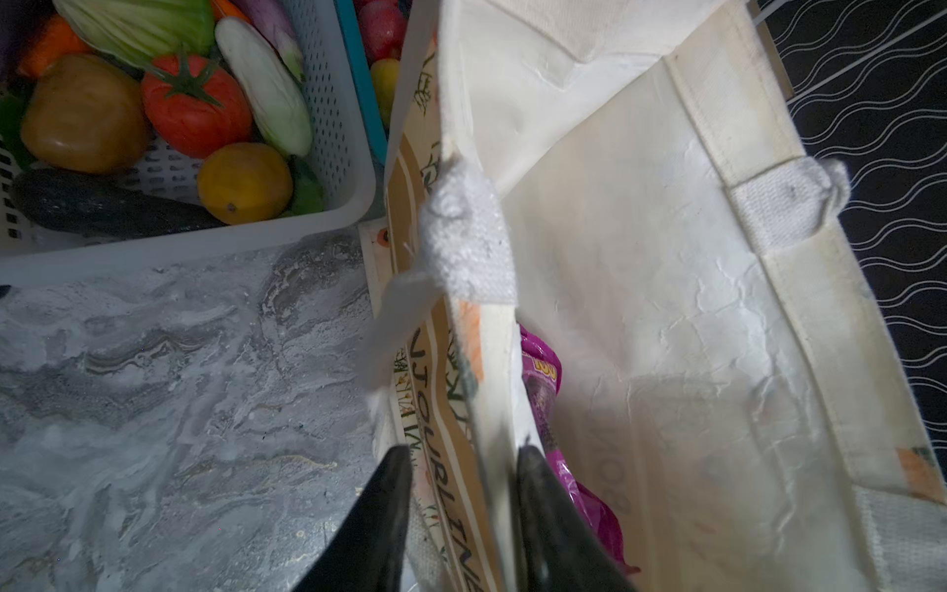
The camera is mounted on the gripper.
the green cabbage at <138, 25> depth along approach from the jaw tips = 24.3 centimetres
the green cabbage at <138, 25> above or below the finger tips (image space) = above
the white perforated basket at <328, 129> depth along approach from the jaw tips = 25.2 centimetres
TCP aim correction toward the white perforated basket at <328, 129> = left: 11.5 centimetres and up: 6.6 centimetres
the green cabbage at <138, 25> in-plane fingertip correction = left: 24.3 centimetres and up: 13.5 centimetres
